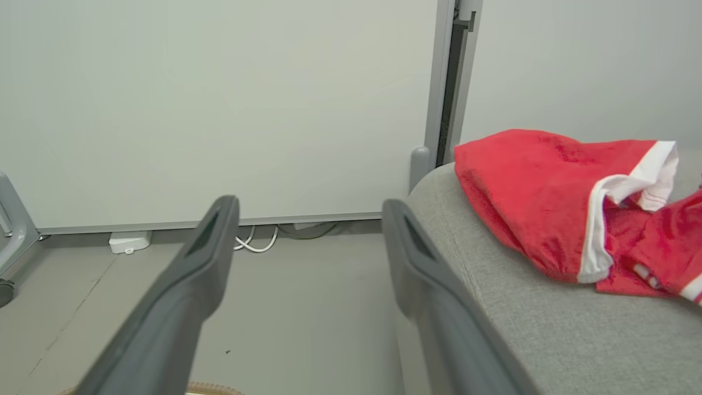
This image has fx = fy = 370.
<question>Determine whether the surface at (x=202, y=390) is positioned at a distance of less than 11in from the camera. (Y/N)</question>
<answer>N</answer>
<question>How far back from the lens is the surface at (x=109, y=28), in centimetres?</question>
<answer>59.1cm</answer>
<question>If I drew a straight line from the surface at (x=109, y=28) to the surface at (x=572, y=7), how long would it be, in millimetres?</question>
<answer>810mm</answer>
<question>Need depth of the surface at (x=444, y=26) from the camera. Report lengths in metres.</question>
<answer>0.649m</answer>
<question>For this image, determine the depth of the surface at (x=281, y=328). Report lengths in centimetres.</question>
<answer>68.0cm</answer>
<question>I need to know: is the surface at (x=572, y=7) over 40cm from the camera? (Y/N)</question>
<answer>Y</answer>
